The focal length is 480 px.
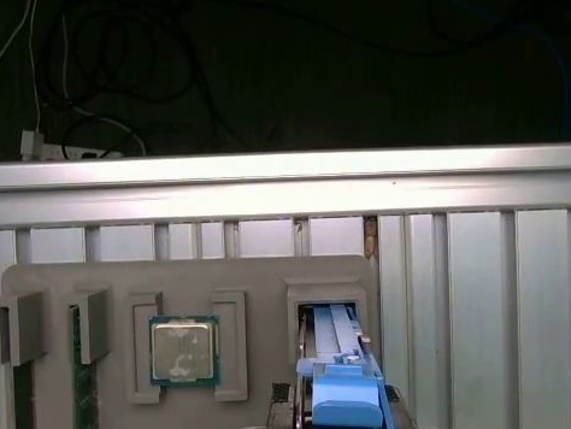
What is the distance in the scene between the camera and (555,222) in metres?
0.268

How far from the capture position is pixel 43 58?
1.135m

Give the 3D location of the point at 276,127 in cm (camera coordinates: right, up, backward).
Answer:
(-2.0, 20.0, -109.9)

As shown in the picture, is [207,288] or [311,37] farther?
[311,37]

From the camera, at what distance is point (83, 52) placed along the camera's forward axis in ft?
3.699

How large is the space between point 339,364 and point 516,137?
109.7 centimetres

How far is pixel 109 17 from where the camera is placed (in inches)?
44.15

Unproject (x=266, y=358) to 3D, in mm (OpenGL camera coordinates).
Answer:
(-10, -80, -264)

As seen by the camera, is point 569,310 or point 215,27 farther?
point 215,27

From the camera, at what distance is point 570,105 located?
107.1 cm

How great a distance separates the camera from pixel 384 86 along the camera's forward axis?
1087 millimetres

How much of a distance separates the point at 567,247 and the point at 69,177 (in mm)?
291

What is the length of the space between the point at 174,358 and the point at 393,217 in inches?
5.65

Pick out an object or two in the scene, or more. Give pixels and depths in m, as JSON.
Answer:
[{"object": "chip", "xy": [183, 350], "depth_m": 0.255}, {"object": "disk", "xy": [335, 335], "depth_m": 0.185}, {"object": "grey tray", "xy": [253, 275], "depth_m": 0.265}]

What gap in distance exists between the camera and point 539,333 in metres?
0.268

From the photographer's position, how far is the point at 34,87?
113.7 centimetres

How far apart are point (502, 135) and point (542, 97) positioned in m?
0.130
